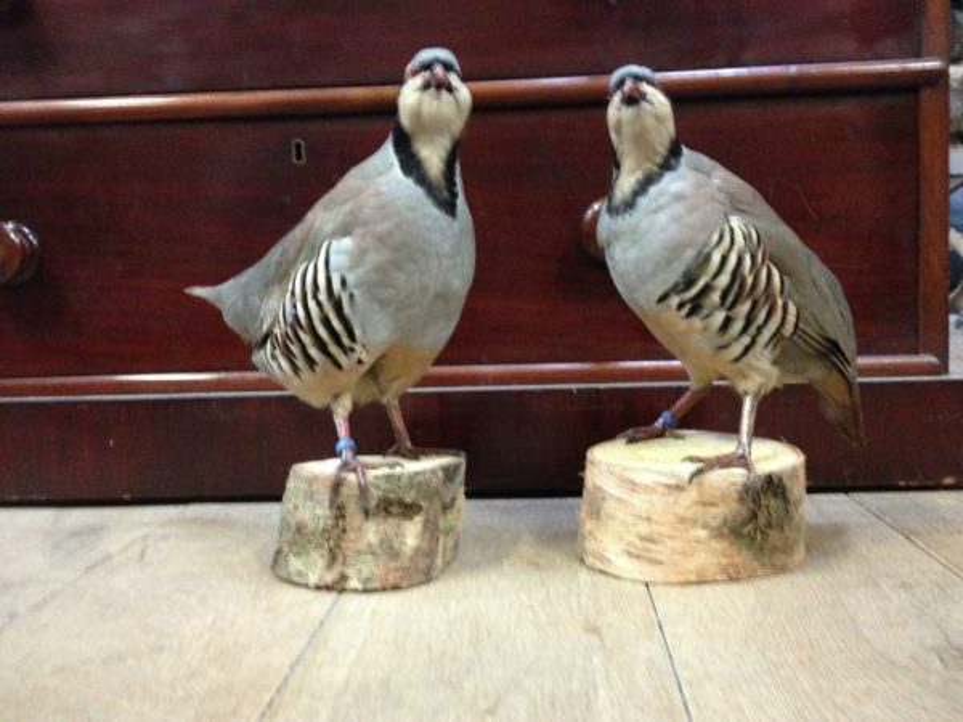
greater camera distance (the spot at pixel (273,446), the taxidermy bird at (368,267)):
the spot at pixel (273,446)
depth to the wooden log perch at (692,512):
3.2 feet
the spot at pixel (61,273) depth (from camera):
4.1 feet
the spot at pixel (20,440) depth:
4.1 feet
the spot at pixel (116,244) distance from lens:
4.1 feet
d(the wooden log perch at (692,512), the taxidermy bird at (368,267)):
0.8 feet
